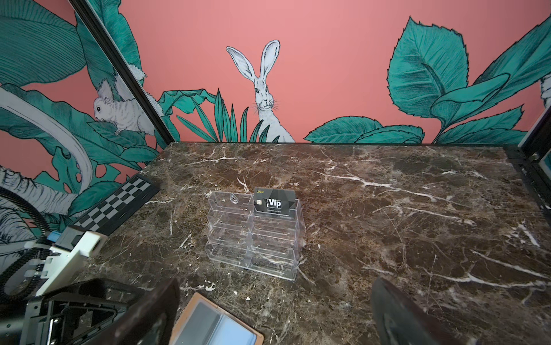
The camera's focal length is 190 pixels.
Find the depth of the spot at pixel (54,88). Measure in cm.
Roughly 57.9 cm.
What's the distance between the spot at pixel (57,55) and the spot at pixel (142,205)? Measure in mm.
Roughly 487 mm.
